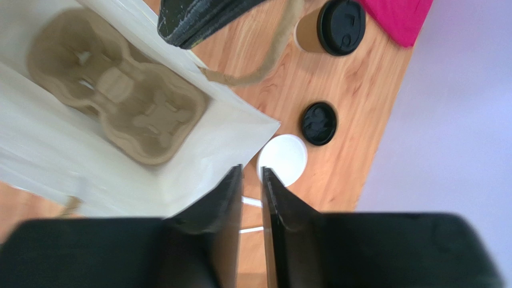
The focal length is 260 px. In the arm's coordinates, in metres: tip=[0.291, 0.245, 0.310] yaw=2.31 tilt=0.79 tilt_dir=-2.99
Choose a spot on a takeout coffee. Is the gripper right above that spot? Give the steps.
Takeout coffee: at (333, 27)
Where the gripper would land: (169, 118)
Gap right in the picture: about 0.232 m
Gap up in the picture: about 0.124 m
Picture right, in the arm's axes = (cos(yaw), sin(yaw)) = (cos(2.31), sin(2.31)) = (-0.674, 0.739)
Picture up, in the arm's axes = (-sin(yaw), cos(yaw)) = (-0.739, -0.674)
Move = gap right * picture right + gap up * picture up = 0.232 * (-0.674, 0.739) + 0.124 * (-0.739, -0.674) = (-0.248, 0.088) m
Target = tip + move = (0.291, 0.245) + (-0.248, 0.088) = (0.043, 0.333) m
Length of the move = sqrt((-0.248)^2 + 0.088^2) = 0.263 m
Lined up (within 0.02 m)? 0.263 >= 0.02, so no
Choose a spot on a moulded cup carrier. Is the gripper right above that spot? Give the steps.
Moulded cup carrier: at (114, 102)
Where the gripper would land: (169, 118)
Gap right in the picture: about -0.066 m
Gap up in the picture: about 0.027 m
Picture right, in the arm's axes = (cos(yaw), sin(yaw)) = (cos(2.31), sin(2.31)) = (-0.674, 0.739)
Picture up, in the arm's axes = (-sin(yaw), cos(yaw)) = (-0.739, -0.674)
Move = gap right * picture right + gap up * picture up = -0.066 * (-0.674, 0.739) + 0.027 * (-0.739, -0.674) = (0.025, -0.067) m
Target = tip + move = (0.291, 0.245) + (0.025, -0.067) = (0.316, 0.178) m
Length of the move = sqrt(0.025^2 + (-0.067)^2) = 0.072 m
Lined up (within 0.02 m)? 0.072 >= 0.02, so no
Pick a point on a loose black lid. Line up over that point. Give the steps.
Loose black lid: at (318, 123)
Where the gripper would land: (169, 118)
Gap right in the picture: about 0.301 m
Gap up in the picture: about -0.040 m
Picture right, in the arm's axes = (cos(yaw), sin(yaw)) = (cos(2.31), sin(2.31)) = (-0.674, 0.739)
Picture up, in the arm's axes = (-sin(yaw), cos(yaw)) = (-0.739, -0.674)
Move = gap right * picture right + gap up * picture up = 0.301 * (-0.674, 0.739) + (-0.040) * (-0.739, -0.674) = (-0.173, 0.249) m
Target = tip + move = (0.291, 0.245) + (-0.173, 0.249) = (0.118, 0.494) m
Length of the move = sqrt((-0.173)^2 + 0.249^2) = 0.303 m
Lined up before the move (within 0.02 m)? 0.303 >= 0.02, so no
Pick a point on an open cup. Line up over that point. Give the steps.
Open cup: at (282, 157)
Where the gripper would land: (169, 118)
Gap right in the picture: about 0.157 m
Gap up in the picture: about -0.068 m
Picture right, in the arm's axes = (cos(yaw), sin(yaw)) = (cos(2.31), sin(2.31)) = (-0.674, 0.739)
Picture up, in the arm's axes = (-sin(yaw), cos(yaw)) = (-0.739, -0.674)
Move = gap right * picture right + gap up * picture up = 0.157 * (-0.674, 0.739) + (-0.068) * (-0.739, -0.674) = (-0.056, 0.162) m
Target = tip + move = (0.291, 0.245) + (-0.056, 0.162) = (0.235, 0.407) m
Length of the move = sqrt((-0.056)^2 + 0.162^2) = 0.171 m
Lined up before the move (within 0.02 m)? 0.171 >= 0.02, so no
